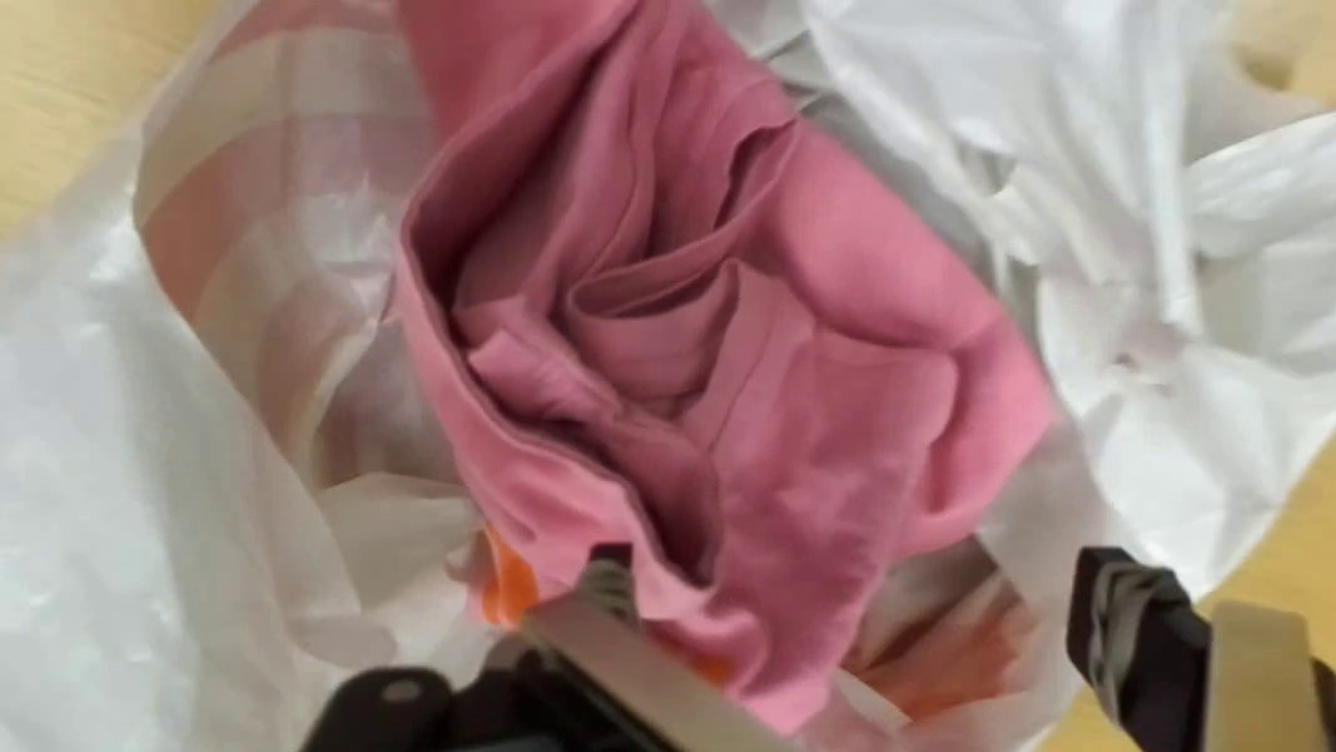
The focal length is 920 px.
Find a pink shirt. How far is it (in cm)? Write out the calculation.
Location: (832, 415)
Endpoints: (430, 107), (892, 564)
Apparent span = √((892 - 430)² + (564 - 107)²) = 650 px
Physical span ≈ 17.7 cm
Depth = focal length × physical span / apparent span = 920 × 17.7 / 650 = 25.1 cm
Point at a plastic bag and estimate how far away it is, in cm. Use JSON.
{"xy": [69, 565], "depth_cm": 17.7}
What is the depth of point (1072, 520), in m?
0.279
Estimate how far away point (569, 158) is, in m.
0.234
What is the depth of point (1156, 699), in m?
0.137
